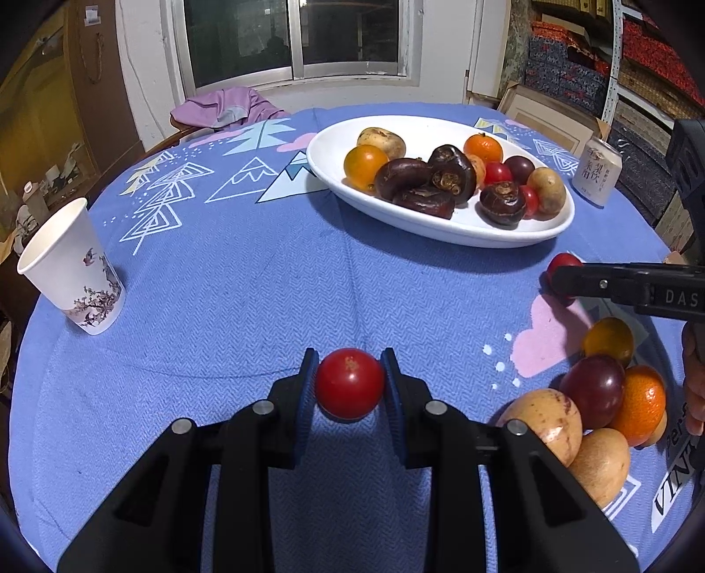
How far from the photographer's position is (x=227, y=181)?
259mm

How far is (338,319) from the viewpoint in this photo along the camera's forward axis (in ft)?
0.48

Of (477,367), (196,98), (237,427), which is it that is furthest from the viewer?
(196,98)

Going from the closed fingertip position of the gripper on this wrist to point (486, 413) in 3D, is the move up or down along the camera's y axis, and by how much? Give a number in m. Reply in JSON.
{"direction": "down", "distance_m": 0.025}

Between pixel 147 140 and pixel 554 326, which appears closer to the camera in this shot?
pixel 554 326

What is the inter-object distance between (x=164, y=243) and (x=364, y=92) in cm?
127.2

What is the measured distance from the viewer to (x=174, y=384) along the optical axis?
0.396ft

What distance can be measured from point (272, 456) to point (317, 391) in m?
0.04

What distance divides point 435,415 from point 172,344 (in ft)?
0.48

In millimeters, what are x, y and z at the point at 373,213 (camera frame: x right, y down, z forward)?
(16, -50, 169)

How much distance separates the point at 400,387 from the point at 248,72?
148.2cm

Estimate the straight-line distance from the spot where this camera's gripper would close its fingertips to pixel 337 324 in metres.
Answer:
0.02

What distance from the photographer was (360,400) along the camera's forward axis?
3.90 inches

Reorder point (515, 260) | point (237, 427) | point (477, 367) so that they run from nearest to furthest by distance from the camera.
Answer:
point (237, 427) < point (477, 367) < point (515, 260)

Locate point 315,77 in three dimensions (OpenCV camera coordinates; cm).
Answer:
(-16.1, -103.7, 101.7)

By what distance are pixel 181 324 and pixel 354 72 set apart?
56.92 inches

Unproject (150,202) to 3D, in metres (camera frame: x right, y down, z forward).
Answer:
(-0.241, -0.107, 0.253)

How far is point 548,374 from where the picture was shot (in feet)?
0.39

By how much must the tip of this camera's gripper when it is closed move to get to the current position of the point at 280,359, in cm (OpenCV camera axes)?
(-3.5, 0.1, 0.2)

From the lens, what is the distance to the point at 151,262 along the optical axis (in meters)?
0.18

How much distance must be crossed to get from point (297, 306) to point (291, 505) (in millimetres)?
107

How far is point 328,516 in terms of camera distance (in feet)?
0.28

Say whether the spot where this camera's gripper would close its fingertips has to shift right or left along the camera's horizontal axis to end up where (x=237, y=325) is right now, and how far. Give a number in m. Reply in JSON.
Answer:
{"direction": "left", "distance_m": 0.063}

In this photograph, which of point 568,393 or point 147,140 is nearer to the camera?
point 568,393

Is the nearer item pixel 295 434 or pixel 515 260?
pixel 295 434

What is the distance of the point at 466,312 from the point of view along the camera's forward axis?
148mm

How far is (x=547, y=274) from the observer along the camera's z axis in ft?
0.52
